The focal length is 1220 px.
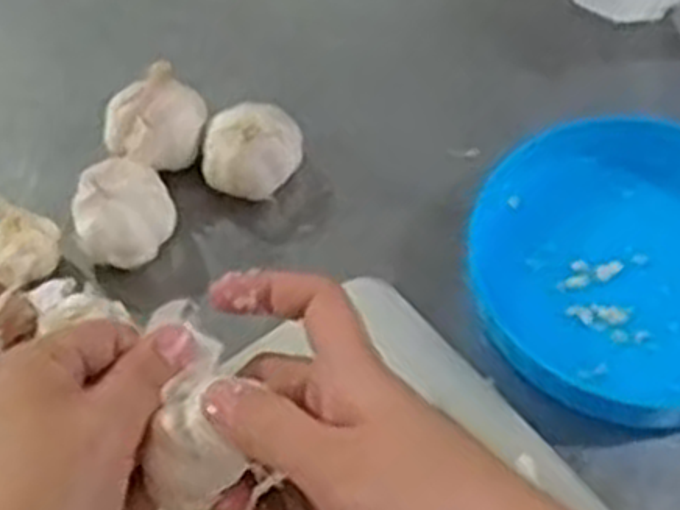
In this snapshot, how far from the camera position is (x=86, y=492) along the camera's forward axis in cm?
35.9

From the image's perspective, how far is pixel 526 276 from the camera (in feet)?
1.743

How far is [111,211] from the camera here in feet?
1.679

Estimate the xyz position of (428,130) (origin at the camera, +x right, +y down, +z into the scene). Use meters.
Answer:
(0.042, -0.060, 0.586)

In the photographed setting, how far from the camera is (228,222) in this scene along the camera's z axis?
550mm

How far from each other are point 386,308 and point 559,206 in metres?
0.095

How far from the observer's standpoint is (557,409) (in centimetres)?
48.9

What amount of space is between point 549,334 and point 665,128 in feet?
0.363

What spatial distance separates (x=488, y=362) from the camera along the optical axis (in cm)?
49.8

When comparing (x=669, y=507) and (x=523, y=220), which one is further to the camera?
(x=523, y=220)

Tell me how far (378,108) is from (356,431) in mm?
266

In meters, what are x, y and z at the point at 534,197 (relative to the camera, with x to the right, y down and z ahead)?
(0.085, -0.026, 0.544)

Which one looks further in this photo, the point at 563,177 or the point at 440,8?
the point at 440,8

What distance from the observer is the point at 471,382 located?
494mm

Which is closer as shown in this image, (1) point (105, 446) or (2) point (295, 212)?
(1) point (105, 446)

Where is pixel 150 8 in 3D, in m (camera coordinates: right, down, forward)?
(-0.102, -0.132, 0.645)

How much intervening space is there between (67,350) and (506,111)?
10.65 inches

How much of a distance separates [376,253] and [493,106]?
10.2 cm

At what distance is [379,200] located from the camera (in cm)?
56.3

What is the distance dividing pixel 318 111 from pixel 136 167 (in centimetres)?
10.8

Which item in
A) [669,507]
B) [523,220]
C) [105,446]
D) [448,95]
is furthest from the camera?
[448,95]

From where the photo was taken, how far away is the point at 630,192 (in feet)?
1.797

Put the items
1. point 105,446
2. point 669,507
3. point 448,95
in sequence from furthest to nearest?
point 448,95
point 669,507
point 105,446
